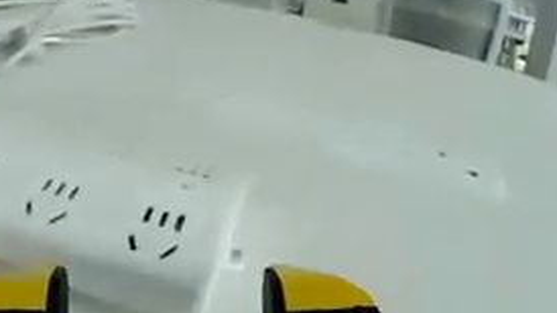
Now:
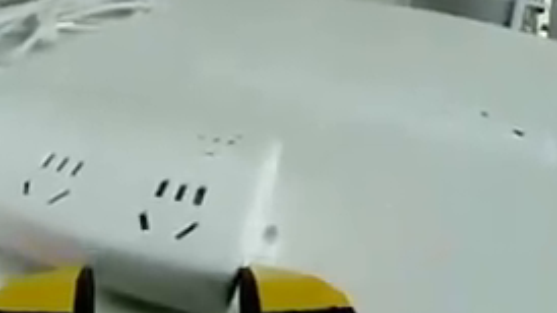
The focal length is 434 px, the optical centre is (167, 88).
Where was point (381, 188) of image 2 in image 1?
[335, 221]
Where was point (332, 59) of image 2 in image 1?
[303, 90]
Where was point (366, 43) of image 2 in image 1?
[339, 74]
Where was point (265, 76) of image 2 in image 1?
[238, 104]
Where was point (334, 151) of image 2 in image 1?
[295, 184]
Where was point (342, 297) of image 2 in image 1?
on the gripper
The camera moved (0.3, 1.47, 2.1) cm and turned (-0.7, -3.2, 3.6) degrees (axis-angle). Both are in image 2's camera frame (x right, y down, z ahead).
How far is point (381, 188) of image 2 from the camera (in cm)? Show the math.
Match in image 1: (335, 221)
Lens distortion: too large to triangulate
Depth ≈ 18.5 cm
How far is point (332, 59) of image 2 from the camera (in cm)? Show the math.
Match in image 1: (303, 90)
Lens distortion: too large to triangulate
Depth ≈ 37.8 cm
